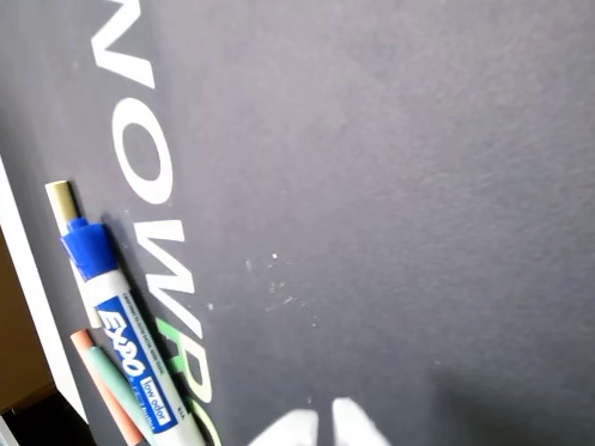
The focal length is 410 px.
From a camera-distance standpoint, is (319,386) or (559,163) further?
(319,386)

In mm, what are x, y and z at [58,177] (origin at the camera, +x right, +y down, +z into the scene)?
(-128, -24, 227)

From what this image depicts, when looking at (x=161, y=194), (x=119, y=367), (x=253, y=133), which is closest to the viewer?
(x=253, y=133)

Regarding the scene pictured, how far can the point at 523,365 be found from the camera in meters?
0.080

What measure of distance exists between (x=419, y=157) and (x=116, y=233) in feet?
0.521

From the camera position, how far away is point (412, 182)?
84 millimetres

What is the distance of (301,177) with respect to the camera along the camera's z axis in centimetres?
10.5

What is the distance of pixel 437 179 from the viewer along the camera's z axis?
3.15 inches

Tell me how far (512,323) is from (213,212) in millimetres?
92

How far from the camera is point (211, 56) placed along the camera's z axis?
0.114 meters

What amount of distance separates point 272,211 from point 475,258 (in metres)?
0.056

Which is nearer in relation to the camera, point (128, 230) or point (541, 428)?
point (541, 428)

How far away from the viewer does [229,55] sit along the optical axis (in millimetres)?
109

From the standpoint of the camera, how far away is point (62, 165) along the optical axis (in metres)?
0.217

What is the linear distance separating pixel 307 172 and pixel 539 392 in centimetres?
6.8

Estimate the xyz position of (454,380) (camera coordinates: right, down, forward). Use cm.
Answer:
(3.5, 3.5, 9.2)

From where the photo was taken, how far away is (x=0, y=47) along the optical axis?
22.6 cm

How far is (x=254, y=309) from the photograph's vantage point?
0.451 ft

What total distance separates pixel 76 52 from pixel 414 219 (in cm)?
15.4

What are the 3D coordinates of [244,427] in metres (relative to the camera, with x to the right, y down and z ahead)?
(-0.021, 0.083, 0.169)

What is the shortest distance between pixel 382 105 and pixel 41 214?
0.853 feet

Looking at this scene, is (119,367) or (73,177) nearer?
(73,177)

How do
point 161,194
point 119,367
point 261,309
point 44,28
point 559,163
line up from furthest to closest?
point 119,367
point 44,28
point 161,194
point 261,309
point 559,163
